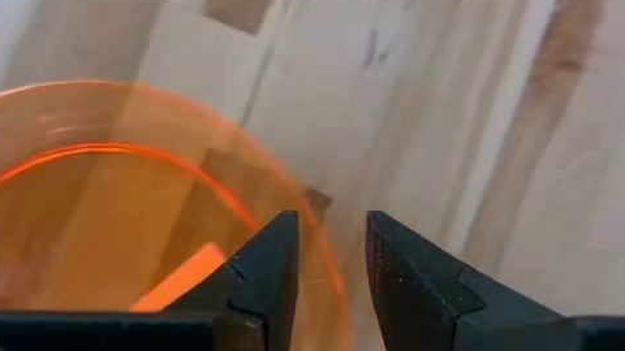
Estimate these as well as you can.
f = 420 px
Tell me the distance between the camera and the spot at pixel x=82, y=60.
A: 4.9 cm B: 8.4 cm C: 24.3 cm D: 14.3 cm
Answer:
D
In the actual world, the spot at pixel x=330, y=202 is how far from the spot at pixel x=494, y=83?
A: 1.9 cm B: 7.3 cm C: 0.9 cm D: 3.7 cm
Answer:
B
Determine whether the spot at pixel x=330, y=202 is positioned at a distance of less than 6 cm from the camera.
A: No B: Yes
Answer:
A
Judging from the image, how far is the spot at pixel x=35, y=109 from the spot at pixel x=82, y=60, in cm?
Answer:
2.3 cm
